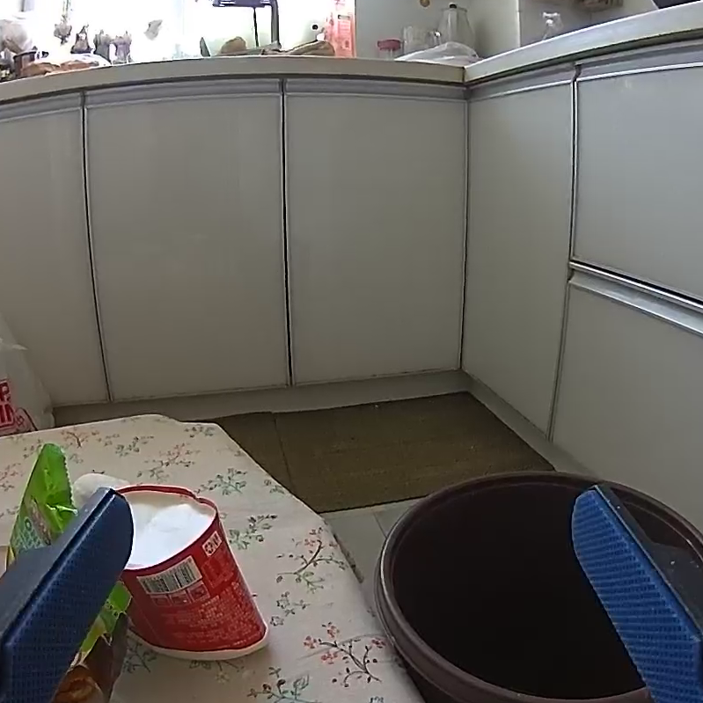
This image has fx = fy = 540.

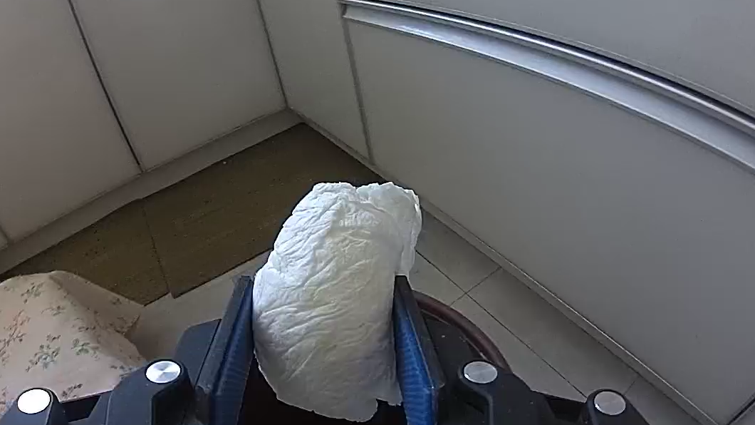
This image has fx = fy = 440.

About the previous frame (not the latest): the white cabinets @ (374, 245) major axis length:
24 inches
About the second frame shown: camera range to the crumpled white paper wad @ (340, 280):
4 inches
